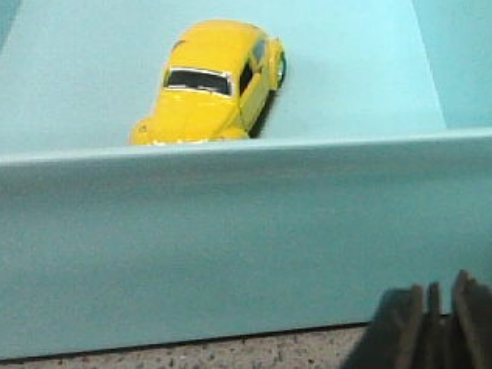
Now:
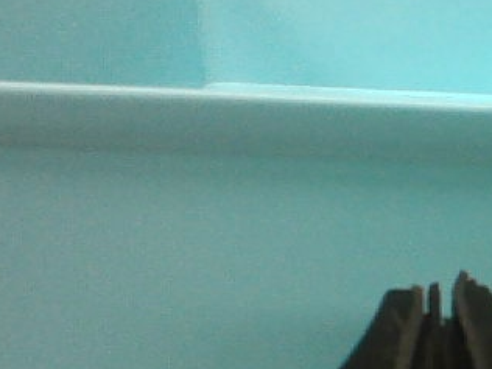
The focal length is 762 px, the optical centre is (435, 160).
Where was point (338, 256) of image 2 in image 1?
[177, 242]
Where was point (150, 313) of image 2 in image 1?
[30, 290]
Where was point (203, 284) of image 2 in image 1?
[69, 269]
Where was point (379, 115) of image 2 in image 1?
[190, 157]
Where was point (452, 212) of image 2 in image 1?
[264, 208]
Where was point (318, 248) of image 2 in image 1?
[159, 239]
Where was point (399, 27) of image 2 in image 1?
out of view
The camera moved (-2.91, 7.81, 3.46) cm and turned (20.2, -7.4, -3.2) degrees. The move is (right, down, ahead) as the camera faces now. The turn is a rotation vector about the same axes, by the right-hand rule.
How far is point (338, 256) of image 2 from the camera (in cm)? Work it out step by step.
In image 1: (177, 242)
Lens distortion: small
Corrected for the turn = (177, 242) rotated by (-20.2, 7.4, 3.2) degrees = (251, 515)
Disparity in y = 515 − 256 = 259 px
Pixels from centre = 515 − 160 = 355 px
Depth = (focal length × move down − pixels from centre × move ahead) / disparity = (762 × 7.81 − 355 × 3.46) / 259 = (5951.22 − 1228.3) / 259 = 4722.92 / 259 = 18.2 cm
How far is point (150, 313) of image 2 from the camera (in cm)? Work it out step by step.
In image 1: (30, 290)
Lens distortion: small
Corrected for the turn = (30, 290) rotated by (-20.2, 7.4, 3.2) degrees = (94, 556)
Disparity in y = 556 − 313 = 243 px
Pixels from centre = 556 − 160 = 396 px
Depth = (focal length × move down − pixels from centre × move ahead) / disparity = (762 × 7.81 − 396 × 3.46) / 243 = (5951.22 − 1370.16) / 243 = 4581.06 / 243 = 18.9 cm
